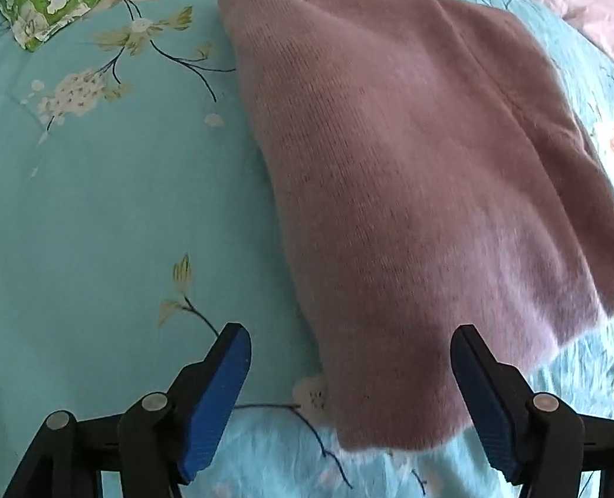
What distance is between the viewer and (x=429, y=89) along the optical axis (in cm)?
18.7

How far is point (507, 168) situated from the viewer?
0.569 ft

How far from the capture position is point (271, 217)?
195 mm

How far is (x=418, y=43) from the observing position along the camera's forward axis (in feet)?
0.69

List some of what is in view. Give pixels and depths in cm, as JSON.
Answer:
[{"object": "teal floral bedspread", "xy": [62, 222], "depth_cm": 16.7}, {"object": "folded pink knit garment", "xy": [416, 168], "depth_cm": 15.2}]

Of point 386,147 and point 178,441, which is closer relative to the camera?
point 178,441

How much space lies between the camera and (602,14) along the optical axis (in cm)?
32.5

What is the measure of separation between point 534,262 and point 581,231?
2.13 inches

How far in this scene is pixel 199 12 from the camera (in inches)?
9.63

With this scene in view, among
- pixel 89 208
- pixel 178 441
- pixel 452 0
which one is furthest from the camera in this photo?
pixel 452 0

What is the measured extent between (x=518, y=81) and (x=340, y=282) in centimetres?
18.8

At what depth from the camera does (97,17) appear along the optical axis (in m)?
0.23

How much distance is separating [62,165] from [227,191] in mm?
106

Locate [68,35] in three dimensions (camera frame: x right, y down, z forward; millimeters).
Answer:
(-205, -171, 216)

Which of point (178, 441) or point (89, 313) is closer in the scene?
point (178, 441)

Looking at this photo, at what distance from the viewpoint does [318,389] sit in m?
0.17

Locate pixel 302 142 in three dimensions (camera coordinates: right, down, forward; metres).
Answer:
(-0.002, -0.047, 0.159)

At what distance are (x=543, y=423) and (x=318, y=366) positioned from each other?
120 mm
